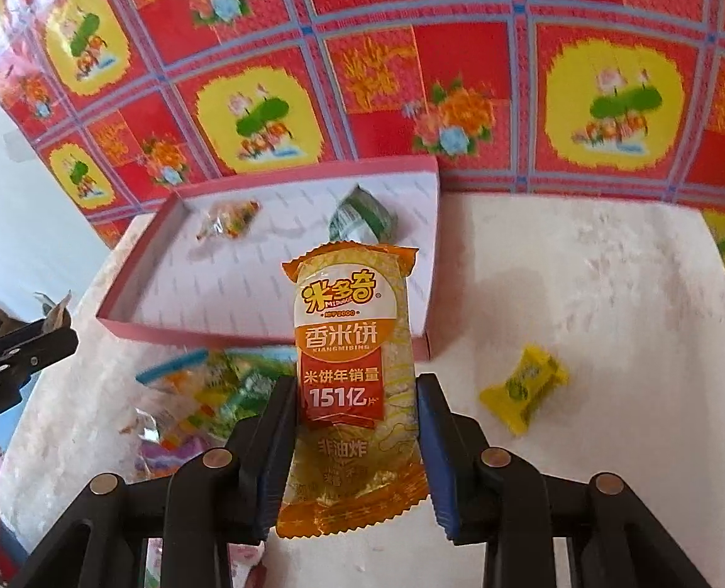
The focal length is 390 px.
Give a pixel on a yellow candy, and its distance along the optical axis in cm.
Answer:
(524, 382), 18.9 cm

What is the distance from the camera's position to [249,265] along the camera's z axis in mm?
315

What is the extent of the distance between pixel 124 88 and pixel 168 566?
0.392 metres

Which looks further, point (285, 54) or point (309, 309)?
point (285, 54)

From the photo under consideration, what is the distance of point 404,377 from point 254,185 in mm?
299

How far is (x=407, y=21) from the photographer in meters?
0.211

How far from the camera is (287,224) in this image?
0.335 meters

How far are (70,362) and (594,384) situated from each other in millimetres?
434

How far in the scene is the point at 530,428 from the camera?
0.616 ft

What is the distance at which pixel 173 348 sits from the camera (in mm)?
279

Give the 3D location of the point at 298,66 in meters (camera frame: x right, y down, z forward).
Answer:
(-0.049, -0.173, 0.255)

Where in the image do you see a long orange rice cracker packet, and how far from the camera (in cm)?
(353, 360), 11.5 cm

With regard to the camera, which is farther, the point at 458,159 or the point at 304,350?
the point at 458,159

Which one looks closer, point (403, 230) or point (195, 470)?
point (195, 470)

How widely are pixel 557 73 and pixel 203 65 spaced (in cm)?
27.5

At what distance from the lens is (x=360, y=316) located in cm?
12.1

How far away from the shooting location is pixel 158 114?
30.6cm

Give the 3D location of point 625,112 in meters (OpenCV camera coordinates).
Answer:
(0.195, -0.133, 0.213)

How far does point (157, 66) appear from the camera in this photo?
262 millimetres
